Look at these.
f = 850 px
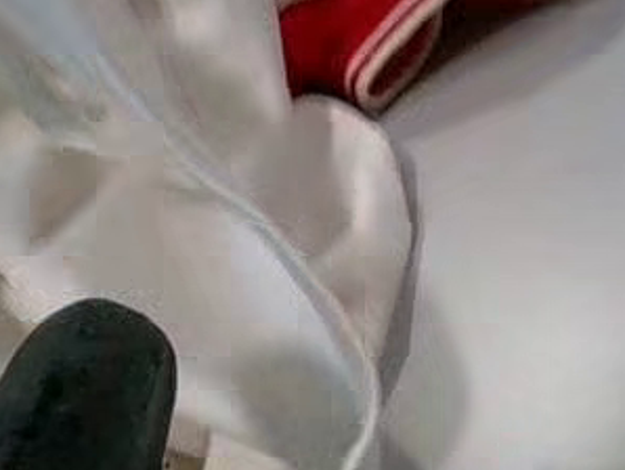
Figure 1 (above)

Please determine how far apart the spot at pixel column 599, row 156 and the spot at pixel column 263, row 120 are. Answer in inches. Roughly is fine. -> 3 inches.
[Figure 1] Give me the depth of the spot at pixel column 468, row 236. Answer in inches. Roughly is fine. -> 7 inches.
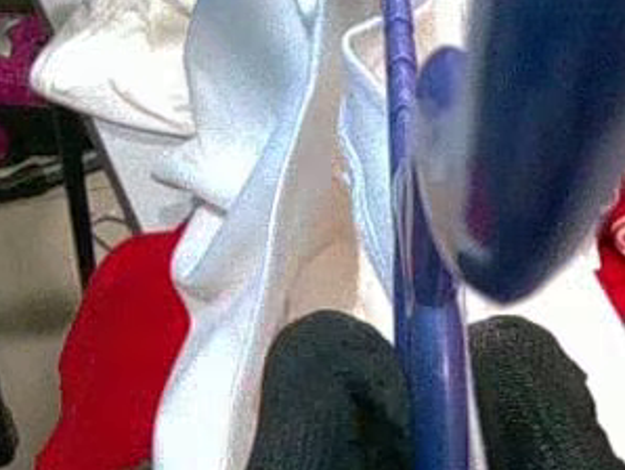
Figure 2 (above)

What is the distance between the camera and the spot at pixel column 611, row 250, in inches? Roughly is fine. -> 15 inches.
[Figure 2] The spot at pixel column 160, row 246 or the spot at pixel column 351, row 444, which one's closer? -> The spot at pixel column 351, row 444.
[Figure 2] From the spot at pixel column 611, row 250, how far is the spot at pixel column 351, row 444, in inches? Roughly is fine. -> 13 inches.
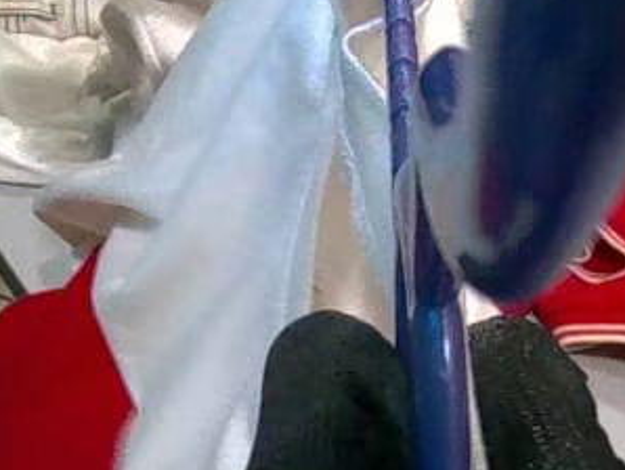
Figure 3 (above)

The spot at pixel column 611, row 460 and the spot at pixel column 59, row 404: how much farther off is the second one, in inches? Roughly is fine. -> 10 inches.
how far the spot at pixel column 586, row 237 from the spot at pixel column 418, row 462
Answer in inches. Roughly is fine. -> 1 inch.
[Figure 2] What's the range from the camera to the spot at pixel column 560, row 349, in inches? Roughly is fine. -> 3 inches.
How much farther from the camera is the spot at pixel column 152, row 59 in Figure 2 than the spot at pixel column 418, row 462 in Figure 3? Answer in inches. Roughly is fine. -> 15 inches.
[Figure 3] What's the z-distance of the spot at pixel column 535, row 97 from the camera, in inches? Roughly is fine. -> 2 inches.
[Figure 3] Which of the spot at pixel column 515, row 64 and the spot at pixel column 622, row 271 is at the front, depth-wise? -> The spot at pixel column 515, row 64.
